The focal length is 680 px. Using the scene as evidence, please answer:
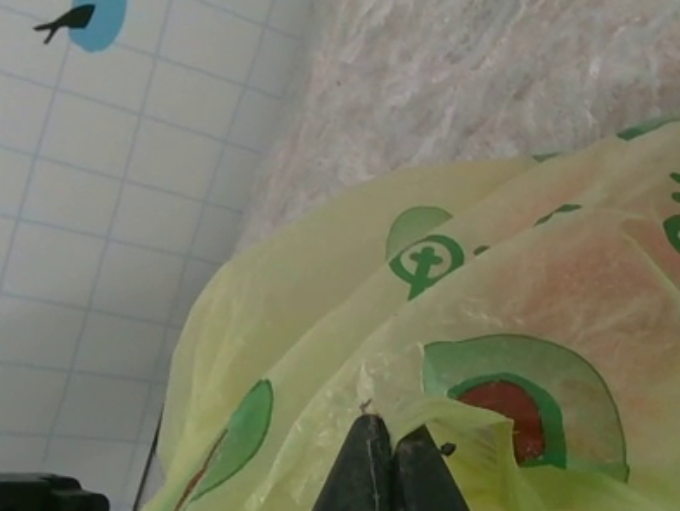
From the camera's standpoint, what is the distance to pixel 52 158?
68.9 cm

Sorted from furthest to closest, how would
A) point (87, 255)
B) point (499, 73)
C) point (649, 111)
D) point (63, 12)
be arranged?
point (87, 255)
point (63, 12)
point (499, 73)
point (649, 111)

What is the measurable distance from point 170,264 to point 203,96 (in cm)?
18.8

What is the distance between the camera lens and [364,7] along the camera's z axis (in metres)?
0.580

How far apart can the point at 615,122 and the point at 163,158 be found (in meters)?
0.535

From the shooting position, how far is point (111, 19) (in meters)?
0.681

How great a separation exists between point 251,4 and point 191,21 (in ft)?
0.232

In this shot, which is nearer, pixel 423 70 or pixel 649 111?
pixel 649 111

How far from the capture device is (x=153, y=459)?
0.797 meters

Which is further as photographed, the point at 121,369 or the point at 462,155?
the point at 121,369

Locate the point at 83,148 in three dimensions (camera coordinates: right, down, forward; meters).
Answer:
(-0.262, -0.110, 0.699)

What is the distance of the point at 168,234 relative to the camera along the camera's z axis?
2.475 feet

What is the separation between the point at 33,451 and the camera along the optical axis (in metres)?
0.748

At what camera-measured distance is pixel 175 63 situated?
71.7 centimetres

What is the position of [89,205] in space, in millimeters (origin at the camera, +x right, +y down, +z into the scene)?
(-260, -53, 714)

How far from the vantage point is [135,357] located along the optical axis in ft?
2.529

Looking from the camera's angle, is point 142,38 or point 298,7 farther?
point 298,7

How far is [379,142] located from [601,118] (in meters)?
0.209

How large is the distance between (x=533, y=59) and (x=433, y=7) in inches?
5.37

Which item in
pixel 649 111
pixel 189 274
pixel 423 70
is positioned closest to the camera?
pixel 649 111

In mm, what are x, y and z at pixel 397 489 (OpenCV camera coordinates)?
(6, 25, 74)

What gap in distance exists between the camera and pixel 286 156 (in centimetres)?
65.7
